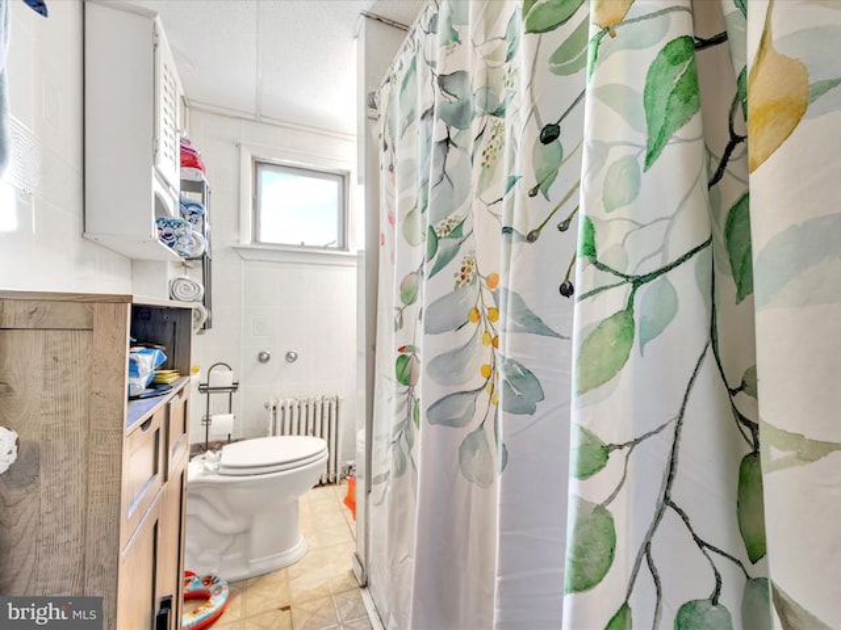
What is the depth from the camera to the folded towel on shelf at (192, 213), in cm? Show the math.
Edges: (181, 197), (202, 229)
Real size parallel to the image plane ~ 16.7 cm
Size in pixels = sqrt((202 - 181)**2 + (229 - 197)**2) = 38 px
Focal length ~ 360 px
Depth = focal length * real size / size in pixels = 360 * 16.7 / 38 = 158.2 cm
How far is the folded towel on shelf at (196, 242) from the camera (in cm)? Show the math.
Edges: (192, 229), (192, 259)
Real size parallel to the image plane ~ 11.3 cm
Size in pixels = 259 - 229 = 30 px
Depth = focal length * real size / size in pixels = 360 * 11.3 / 30 = 135.6 cm
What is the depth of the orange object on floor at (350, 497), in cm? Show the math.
Edges: (353, 473), (353, 520)
Real size parallel to the image plane ~ 26.4 cm
Size in pixels = 520 - 473 = 47 px
Depth = focal length * real size / size in pixels = 360 * 26.4 / 47 = 202.2 cm
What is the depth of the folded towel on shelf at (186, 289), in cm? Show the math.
Edges: (169, 289), (204, 289)
Real size parallel to the image plane ~ 15.4 cm
Size in pixels = 204 - 169 = 35 px
Depth = focal length * real size / size in pixels = 360 * 15.4 / 35 = 158.4 cm
